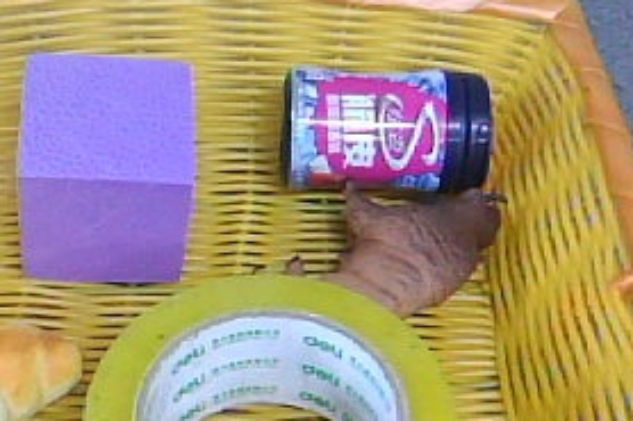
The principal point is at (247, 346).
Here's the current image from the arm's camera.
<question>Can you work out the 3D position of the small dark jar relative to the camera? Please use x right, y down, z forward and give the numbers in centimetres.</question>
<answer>(5.5, -8.3, 43.0)</answer>
